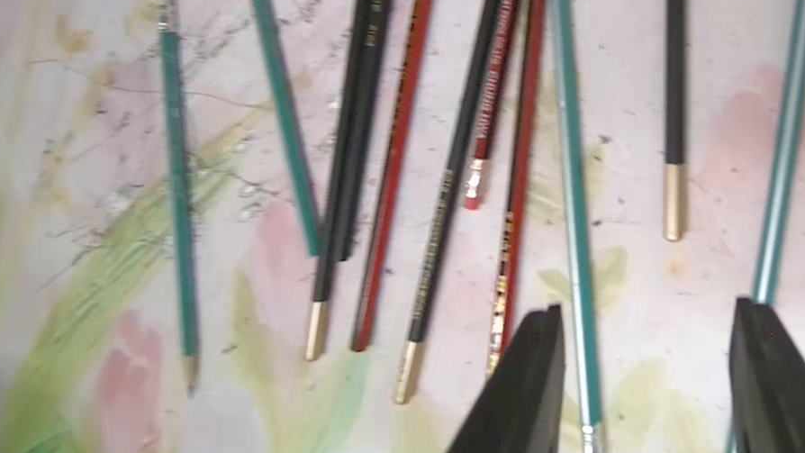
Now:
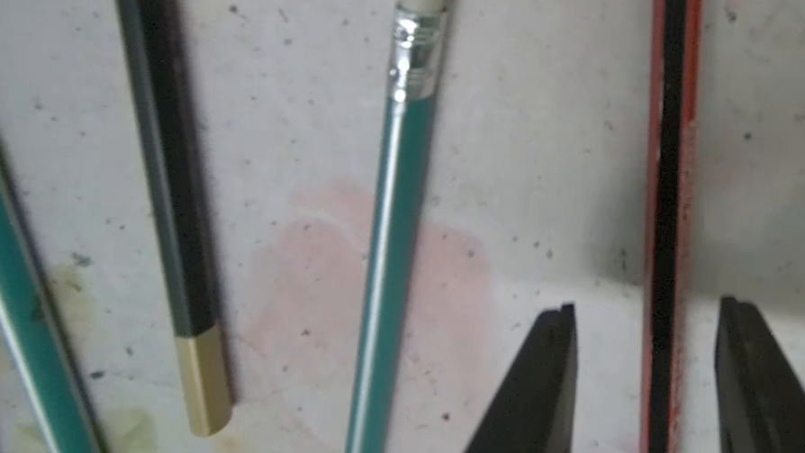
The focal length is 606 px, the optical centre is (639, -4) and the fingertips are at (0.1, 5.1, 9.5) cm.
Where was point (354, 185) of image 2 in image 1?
[769, 66]
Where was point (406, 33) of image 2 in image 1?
out of view
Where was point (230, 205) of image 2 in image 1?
[697, 89]
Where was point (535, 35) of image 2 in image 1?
out of view
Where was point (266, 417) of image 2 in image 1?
[701, 241]
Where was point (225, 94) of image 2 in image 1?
[703, 23]
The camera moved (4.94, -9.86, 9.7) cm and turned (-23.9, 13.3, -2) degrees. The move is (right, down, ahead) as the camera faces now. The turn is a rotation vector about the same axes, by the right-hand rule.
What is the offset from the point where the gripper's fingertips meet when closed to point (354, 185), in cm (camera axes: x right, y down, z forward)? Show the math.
Same point in image 1: (769, 66)
Lens distortion: small
Without the rotation = (769, 66) rotated by (23.9, -13.3, 2) degrees = (629, -191)
Disparity in y = -191 - 185 = -376 px
Pixels from centre = -191 - (-4) = -187 px
Depth = (focal length × move down - pixels from centre × move ahead) / disparity = (606 × (-9.86) - (-187) × 9.7) / (-376) = (-5975.16 - (-1813.9)) / (-376) = -4161.26 / (-376) = 11.1 cm
Right of the camera ≈ -5.2 cm
Down from the camera ≈ 3.2 cm
From the fingertips = (right, down, depth) - fingertips = (-5.2, 3.2, 11.1) - (0.1, 5.1, 9.5) = (-5.3, -1.9, 1.6) cm
If I closed now, would that point be between the fingertips? no
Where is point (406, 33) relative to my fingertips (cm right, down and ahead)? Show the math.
Same point in image 1: out of view, so can't triangulate
Depth ≈ 9.5 cm
Right of the camera = (x - centre x) × depth / focal length = (406 - 639) × 9.5 / 606 = -3.7 cm
Down from the camera = (y - centre y) × depth / focal length = (33 - (-4)) × 9.5 / 606 = 0.6 cm
From the fingertips = (right, down, depth) - fingertips = (-3.7, 0.6, 9.5) - (0.1, 5.1, 9.5) = (-3.8, -4.5, 0.0) cm
If I closed now, would that point be between the fingertips? no
